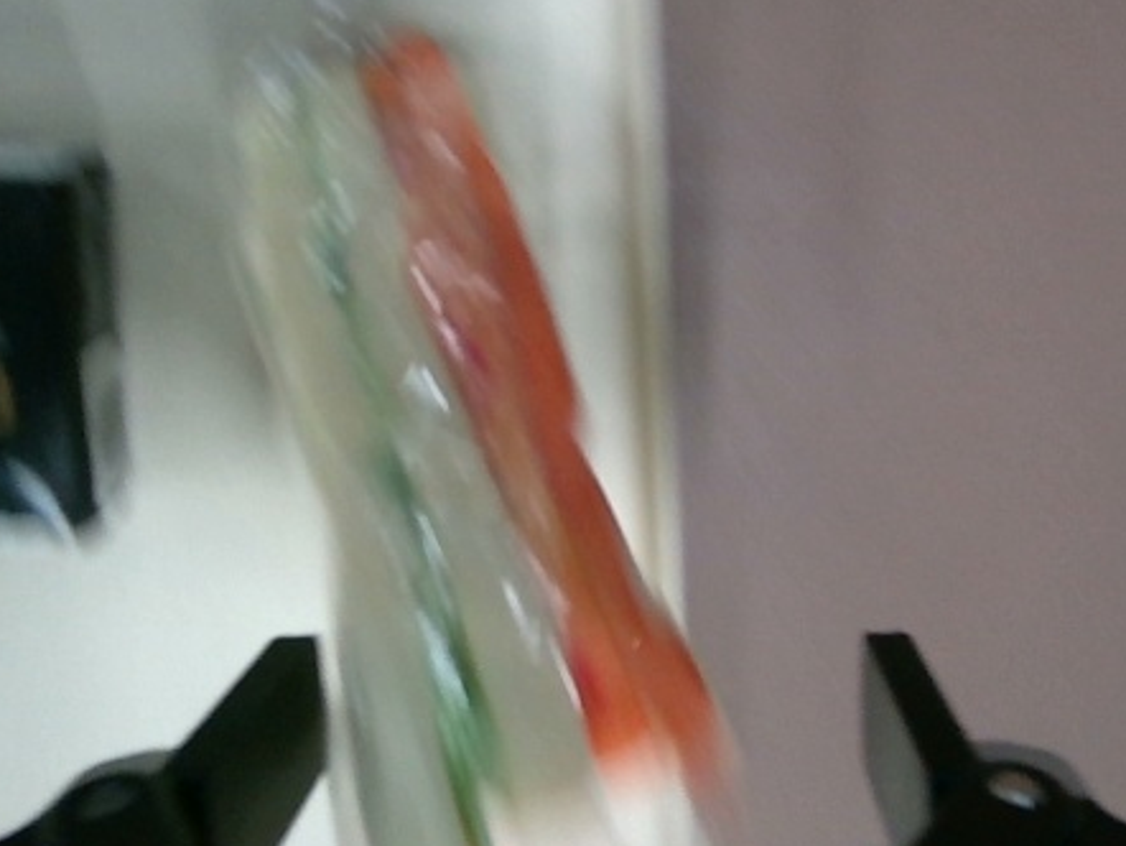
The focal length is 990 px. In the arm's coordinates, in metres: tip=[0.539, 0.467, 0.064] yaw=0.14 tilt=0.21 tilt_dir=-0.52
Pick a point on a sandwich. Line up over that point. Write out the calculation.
Sandwich: pixel (487, 541)
Going straight down, the gripper lands at: (595, 616)
Error right in the picture ≈ -0.017 m
Error up in the picture ≈ 0.014 m
Picture right, in the arm's axes = (cos(yaw), sin(yaw)) = (cos(0.14), sin(0.14)) = (0.990, 0.140)
Picture up, in the arm's axes = (-sin(yaw), cos(yaw)) = (-0.140, 0.990)
Move = error right × picture right + error up × picture up = -0.017 × (0.990, 0.140) + 0.014 × (-0.140, 0.990) = (-0.019, 0.011) m
New position = tip + move = (0.539, 0.467) + (-0.019, 0.011) = (0.520, 0.478) m
Distance to move = √((-0.019)² + 0.011²) = 0.022 m
Lined up to begin with (within 0.02 m)? 0.022 ≥ 0.02, so no
